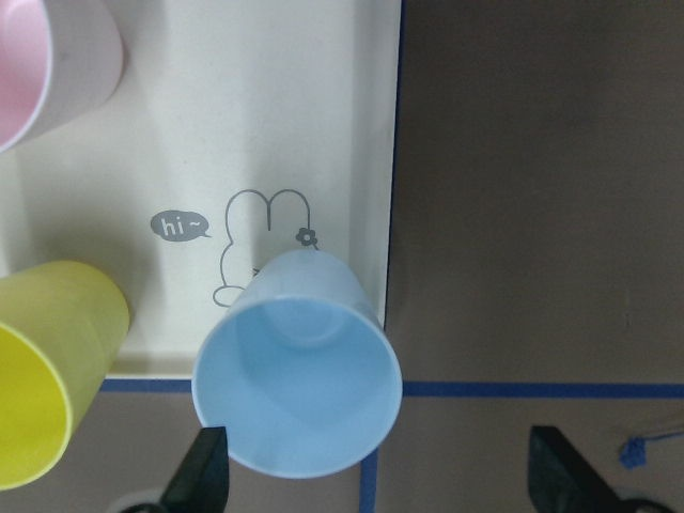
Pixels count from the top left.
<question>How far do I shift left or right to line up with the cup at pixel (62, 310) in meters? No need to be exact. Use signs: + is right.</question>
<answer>-0.13</answer>
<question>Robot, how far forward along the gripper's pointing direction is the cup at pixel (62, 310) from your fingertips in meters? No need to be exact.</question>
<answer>0.04</answer>
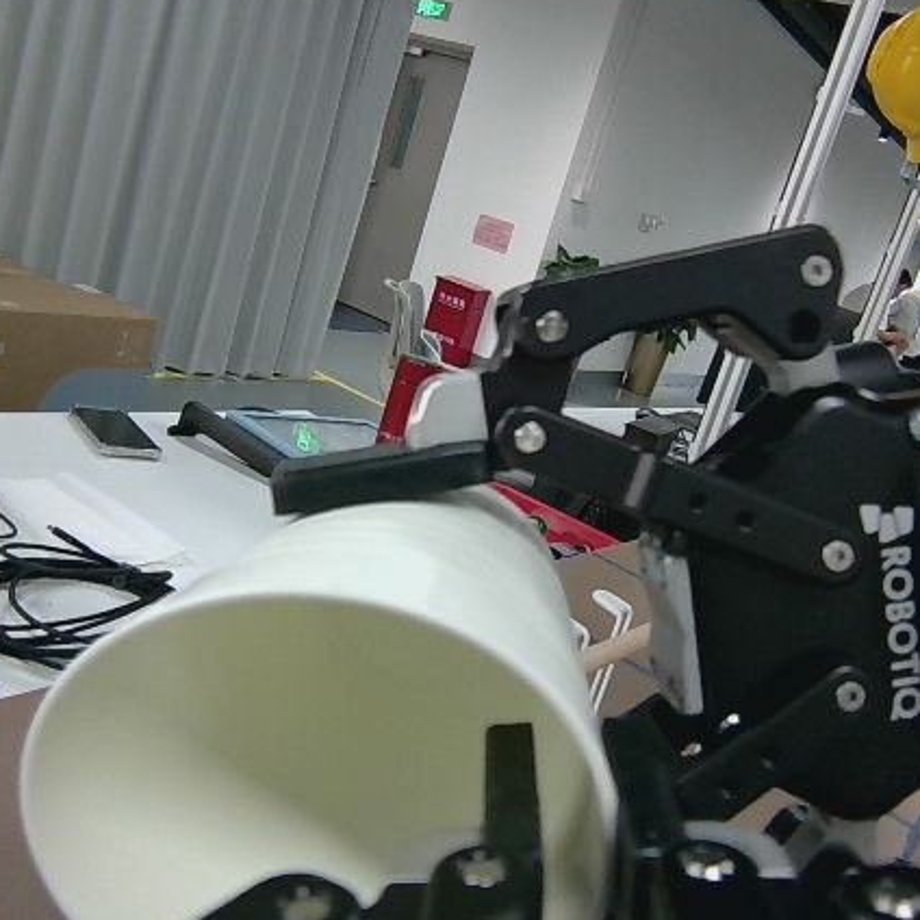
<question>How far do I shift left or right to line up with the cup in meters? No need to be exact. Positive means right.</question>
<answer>-0.05</answer>
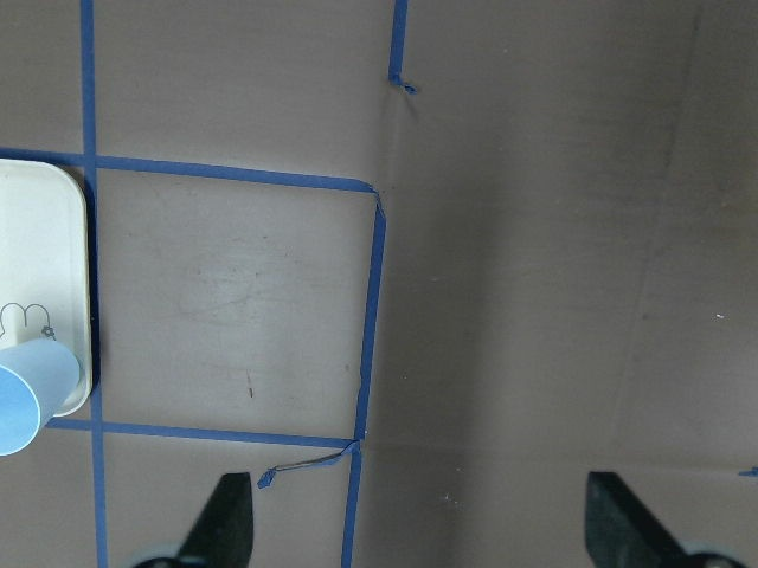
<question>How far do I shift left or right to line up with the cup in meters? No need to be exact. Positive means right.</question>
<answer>-0.28</answer>
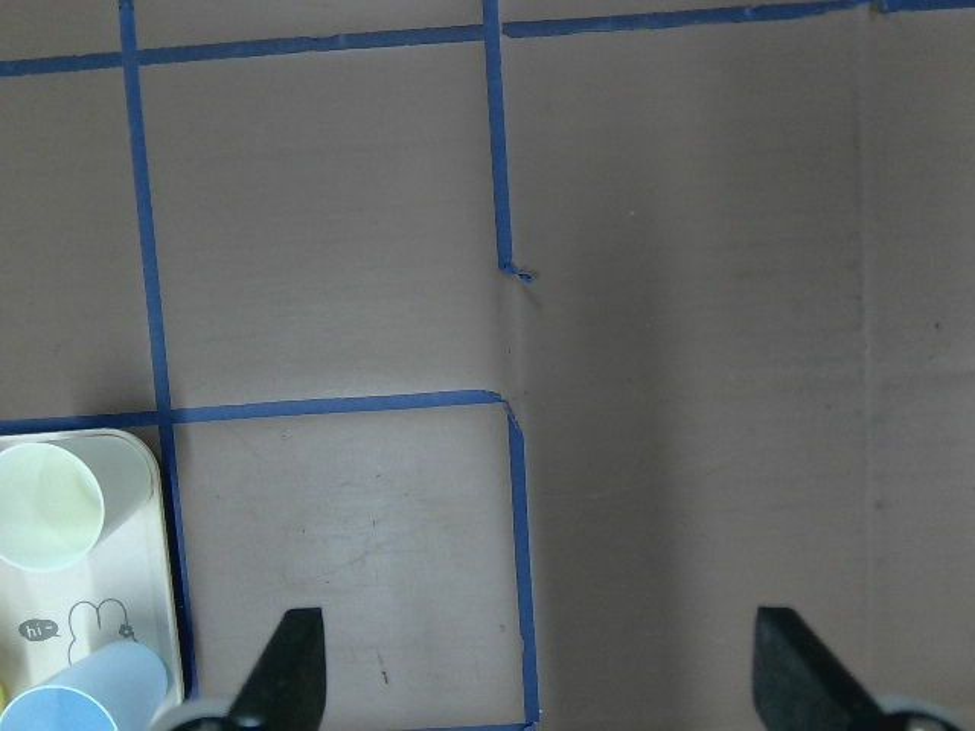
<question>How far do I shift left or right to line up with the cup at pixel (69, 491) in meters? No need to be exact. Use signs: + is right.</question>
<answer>-0.31</answer>
